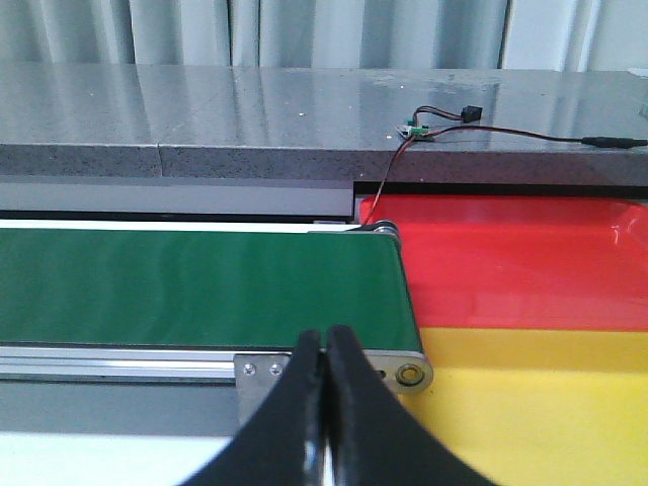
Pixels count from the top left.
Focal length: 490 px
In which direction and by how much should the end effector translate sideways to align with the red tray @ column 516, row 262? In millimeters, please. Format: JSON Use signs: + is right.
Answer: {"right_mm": 202}
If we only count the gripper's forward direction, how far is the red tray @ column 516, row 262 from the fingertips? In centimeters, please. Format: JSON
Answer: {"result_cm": 37.1}
